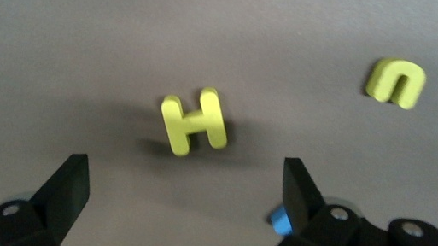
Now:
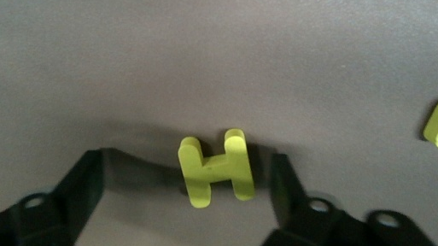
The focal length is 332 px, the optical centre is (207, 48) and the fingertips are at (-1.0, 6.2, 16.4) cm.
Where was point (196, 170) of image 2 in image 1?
[176, 122]
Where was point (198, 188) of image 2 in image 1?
[178, 137]
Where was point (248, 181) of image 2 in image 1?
[220, 131]
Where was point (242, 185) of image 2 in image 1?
[215, 135]
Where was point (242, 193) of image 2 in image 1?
[216, 141]
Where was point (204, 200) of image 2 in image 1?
[184, 147]
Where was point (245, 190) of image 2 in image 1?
[219, 139]
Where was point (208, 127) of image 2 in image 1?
[187, 86]
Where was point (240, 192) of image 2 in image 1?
[214, 141]
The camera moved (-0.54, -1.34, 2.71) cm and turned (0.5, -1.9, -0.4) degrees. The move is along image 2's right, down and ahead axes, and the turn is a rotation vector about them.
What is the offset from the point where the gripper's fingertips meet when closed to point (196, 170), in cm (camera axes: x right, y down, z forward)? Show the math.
Match in image 1: (176, 122)
Lens distortion: small
With the camera's turn undone = (176, 122) rotated by (-0.5, 1.9, 0.4) degrees = (186, 125)
Disparity in y = 125 - 170 = -45 px
Pixels from centre = 125 - 48 = 77 px
Depth = (focal length * move down - pixels from centre * move ahead) / disparity = (332 * (-1.34) - 77 * 2.71) / (-45) = (-444.88 - 208.67) / (-45) = -653.55 / (-45) = 14.5 cm
Right of the camera = (x - centre x) * depth / focal length = (196 - 207) * 14.5 / 332 = -0.5 cm
Down from the camera = (y - centre y) * depth / focal length = (170 - 48) * 14.5 / 332 = 5.3 cm
From the fingertips = (right, down, depth) - fingertips = (-0.5, 5.3, 14.5) - (-1.0, 6.2, 16.4) = (0.5, -0.9, -1.9) cm
Between the fingers? maybe
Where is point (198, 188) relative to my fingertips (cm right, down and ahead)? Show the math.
Match in image 1: (178, 137)
Lens distortion: small
With the camera's turn undone = (178, 137) rotated by (-0.5, 1.9, 0.4) degrees = (188, 140)
Disparity in y = 140 - 188 = -48 px
Pixels from centre = 140 - 48 = 92 px
Depth = (focal length * move down - pixels from centre * move ahead) / disparity = (332 * (-1.34) - 92 * 2.71) / (-48) = (-444.88 - 249.32) / (-48) = -694.2 / (-48) = 14.5 cm
Right of the camera = (x - centre x) * depth / focal length = (198 - 207) * 14.5 / 332 = -0.4 cm
Down from the camera = (y - centre y) * depth / focal length = (188 - 48) * 14.5 / 332 = 6.1 cm
From the fingertips = (right, down, depth) - fingertips = (-0.4, 6.1, 14.5) - (-1.0, 6.2, 16.4) = (0.6, -0.1, -1.9) cm
Between the fingers? yes
